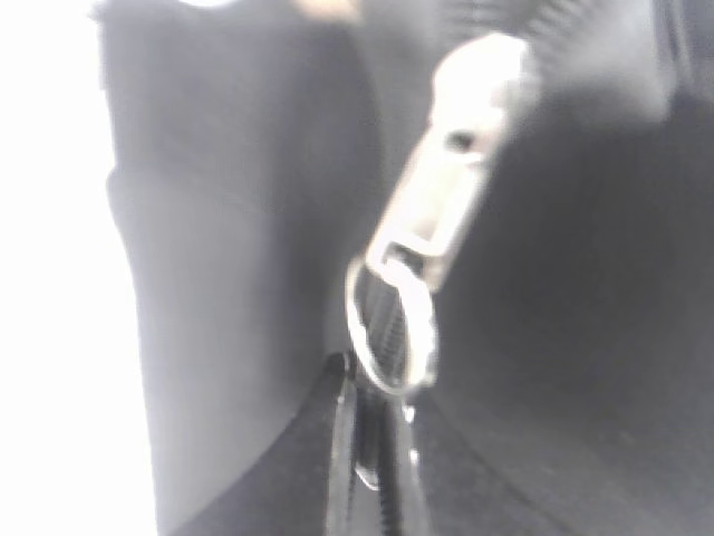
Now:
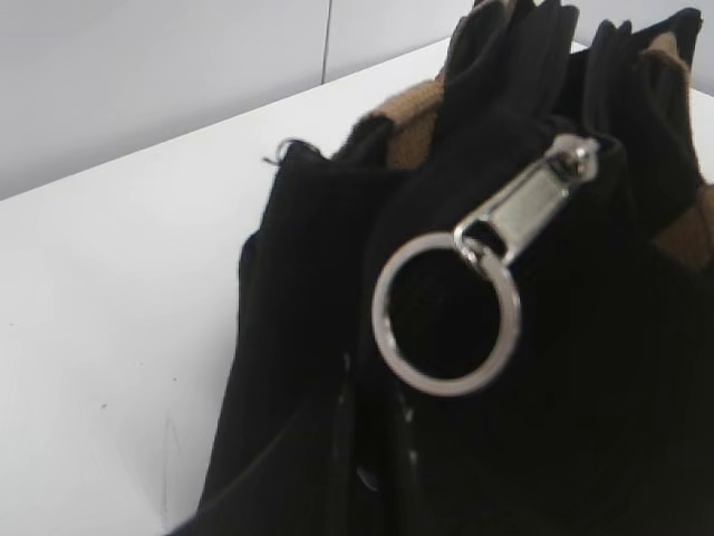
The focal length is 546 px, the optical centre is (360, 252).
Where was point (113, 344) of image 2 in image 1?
out of view
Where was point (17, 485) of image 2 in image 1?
out of view
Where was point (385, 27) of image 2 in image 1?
out of view
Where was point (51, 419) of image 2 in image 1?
out of view
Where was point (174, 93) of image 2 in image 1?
out of view
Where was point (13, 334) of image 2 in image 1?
out of view
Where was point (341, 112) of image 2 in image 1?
out of view
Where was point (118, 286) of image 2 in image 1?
out of view
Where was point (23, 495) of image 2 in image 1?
out of view
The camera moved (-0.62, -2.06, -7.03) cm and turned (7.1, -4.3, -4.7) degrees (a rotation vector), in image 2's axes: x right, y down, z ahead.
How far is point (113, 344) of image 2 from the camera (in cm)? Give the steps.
In image 1: out of view, so can't triangulate
Estimated depth: about 28.4 cm
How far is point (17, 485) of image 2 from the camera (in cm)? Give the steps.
In image 1: out of view, so can't triangulate
Estimated depth: about 22.7 cm
